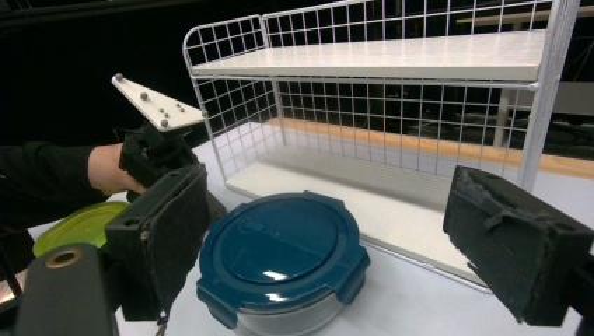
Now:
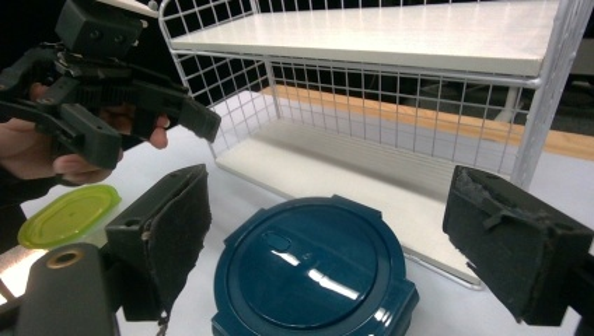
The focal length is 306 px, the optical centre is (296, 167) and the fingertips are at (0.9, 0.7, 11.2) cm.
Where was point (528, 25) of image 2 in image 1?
[519, 47]
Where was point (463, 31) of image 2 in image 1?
[460, 52]
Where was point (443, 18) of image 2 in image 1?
[441, 45]
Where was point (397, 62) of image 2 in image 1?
[400, 75]
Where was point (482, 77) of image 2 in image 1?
[482, 84]
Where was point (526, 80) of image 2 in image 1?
[525, 84]
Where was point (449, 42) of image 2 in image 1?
[448, 59]
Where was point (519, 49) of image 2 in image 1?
[514, 61]
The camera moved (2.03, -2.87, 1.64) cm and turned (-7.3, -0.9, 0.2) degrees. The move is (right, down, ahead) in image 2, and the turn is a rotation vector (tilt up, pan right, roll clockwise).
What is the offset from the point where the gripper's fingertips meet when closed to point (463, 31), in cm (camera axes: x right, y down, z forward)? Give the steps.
Match in image 1: (460, 52)
Lens distortion: small
Corrected for the turn = (460, 52) rotated by (7.3, 0.9, -0.2) degrees = (476, 3)
Shift in y = 3 - 31 = -28 px
Pixels from centre = 3 - 167 = -164 px
Depth = (focal length * move down - pixels from centre * move ahead) / shift = (306 * (-2.87) - (-164) * 1.64) / (-28) = (-878.22 - (-268.96)) / (-28) = -609.26 / (-28) = 21.8 cm
Right of the camera ≈ 12.0 cm
Down from the camera ≈ -9.8 cm
From the fingertips = (right, down, depth) - fingertips = (12.0, -9.8, 21.8) - (0.9, 0.7, 11.2) = (11.1, -10.5, 10.6) cm
Between the fingers? no
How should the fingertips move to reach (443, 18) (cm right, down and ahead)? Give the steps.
Match in image 1: (441, 45)
Lens distortion: small
Corrected for the turn = (441, 45) rotated by (7.3, 0.9, -0.2) degrees = (456, -5)
Shift in y = -5 - 18 = -23 px
Pixels from centre = -5 - 167 = -172 px
Depth = (focal length * move down - pixels from centre * move ahead) / shift = (306 * (-2.87) - (-172) * 1.64) / (-23) = (-878.22 - (-282.08)) / (-23) = -596.14 / (-23) = 25.9 cm
Right of the camera ≈ 12.6 cm
Down from the camera ≈ -12.8 cm
From the fingertips = (right, down, depth) - fingertips = (12.6, -12.8, 25.9) - (0.9, 0.7, 11.2) = (11.7, -13.5, 14.7) cm
Between the fingers? no
